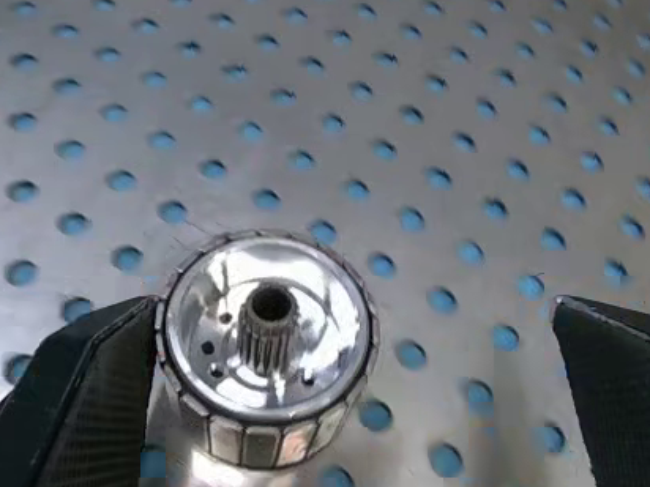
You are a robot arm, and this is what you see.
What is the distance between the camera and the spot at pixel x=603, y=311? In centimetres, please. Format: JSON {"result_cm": 9.6}
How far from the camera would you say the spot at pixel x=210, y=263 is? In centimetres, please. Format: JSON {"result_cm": 10.7}
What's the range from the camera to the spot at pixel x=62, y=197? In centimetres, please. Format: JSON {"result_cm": 13.0}
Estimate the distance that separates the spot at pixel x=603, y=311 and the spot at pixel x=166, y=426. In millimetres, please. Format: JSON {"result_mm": 74}
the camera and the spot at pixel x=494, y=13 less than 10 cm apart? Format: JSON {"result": false}
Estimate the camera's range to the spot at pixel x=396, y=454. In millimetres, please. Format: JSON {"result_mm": 111}
